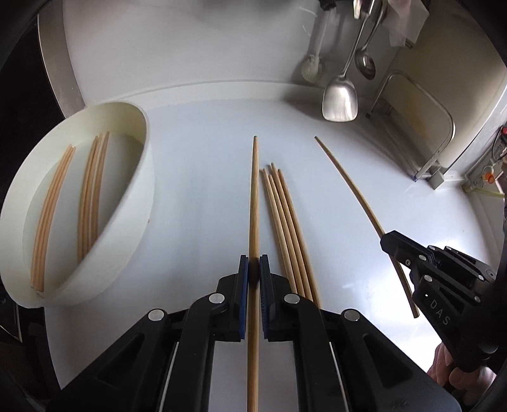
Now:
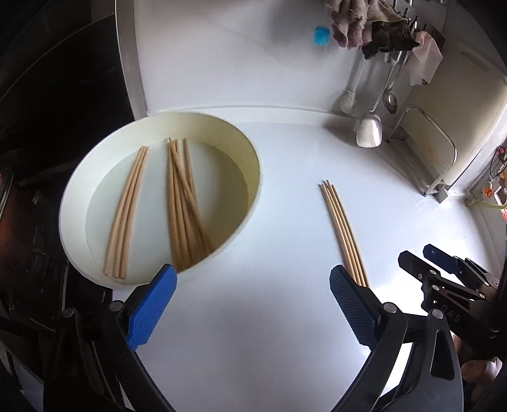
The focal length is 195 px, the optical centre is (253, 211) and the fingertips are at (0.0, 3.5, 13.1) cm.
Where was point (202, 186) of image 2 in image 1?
[110, 186]
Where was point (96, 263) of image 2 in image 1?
[27, 278]
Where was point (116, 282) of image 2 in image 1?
[39, 296]
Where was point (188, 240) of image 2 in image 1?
[86, 249]
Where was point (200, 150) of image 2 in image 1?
[120, 144]
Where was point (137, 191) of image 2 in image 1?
[55, 202]
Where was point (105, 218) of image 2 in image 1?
[33, 231]
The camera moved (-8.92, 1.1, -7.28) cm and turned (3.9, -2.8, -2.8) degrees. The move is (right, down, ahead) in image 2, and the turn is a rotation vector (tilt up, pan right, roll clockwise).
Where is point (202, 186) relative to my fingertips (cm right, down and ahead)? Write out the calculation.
In image 1: (110, 186)
Lens distortion: too large to triangulate
Estimated depth ~ 26.8 cm
Right of the camera ~ -7.2 cm
Down from the camera ~ -3.5 cm
Offset = (right, down, depth) - fingertips = (-7.2, -3.5, 26.8) - (0.0, 3.5, 13.1) = (-7.2, -7.0, 13.7) cm
Between the fingers? no
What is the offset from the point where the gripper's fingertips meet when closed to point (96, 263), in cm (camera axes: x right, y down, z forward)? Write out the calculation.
In image 1: (27, 278)
Lens distortion: too large to triangulate
Estimated depth ~ 18.2 cm
Right of the camera ~ -20.0 cm
Down from the camera ~ 6.7 cm
Offset = (right, down, depth) - fingertips = (-20.0, 6.7, 18.2) - (0.0, 3.5, 13.1) = (-20.0, 3.2, 5.1) cm
Between the fingers? no
